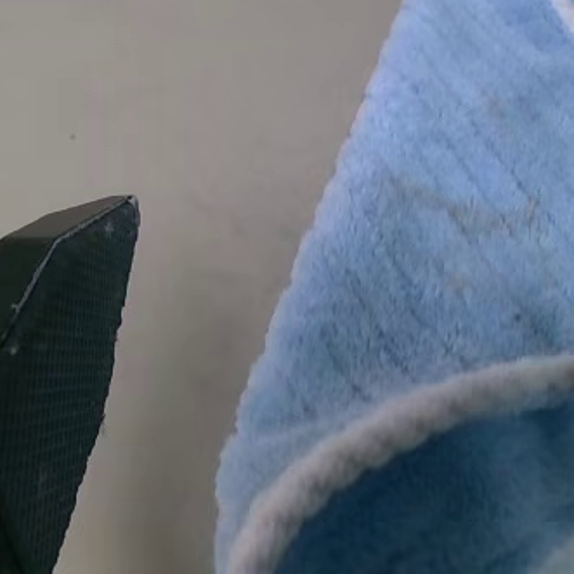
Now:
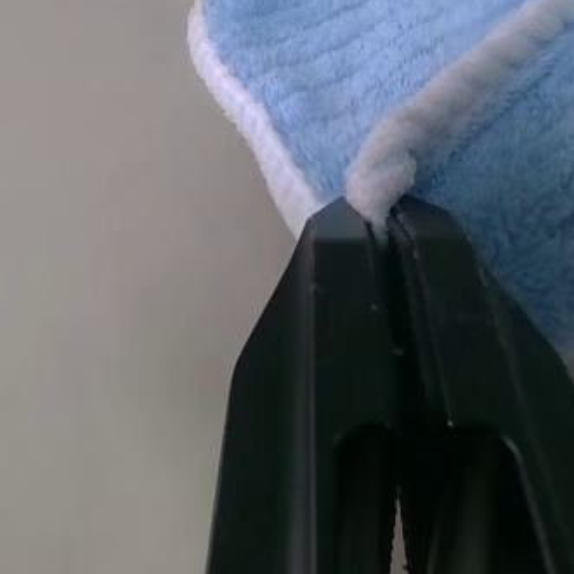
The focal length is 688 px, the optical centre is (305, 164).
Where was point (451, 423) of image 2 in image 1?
on the gripper
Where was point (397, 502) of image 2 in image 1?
on the gripper
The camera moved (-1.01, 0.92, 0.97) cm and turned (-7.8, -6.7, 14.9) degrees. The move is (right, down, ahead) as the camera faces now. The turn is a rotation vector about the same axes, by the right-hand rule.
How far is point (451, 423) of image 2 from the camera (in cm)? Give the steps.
In image 1: it moves with the camera, so can't triangulate
Depth by eye ≈ 5.8 cm
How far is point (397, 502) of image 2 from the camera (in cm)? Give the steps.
In image 1: it moves with the camera, so can't triangulate
Depth by eye ≈ 6.5 cm
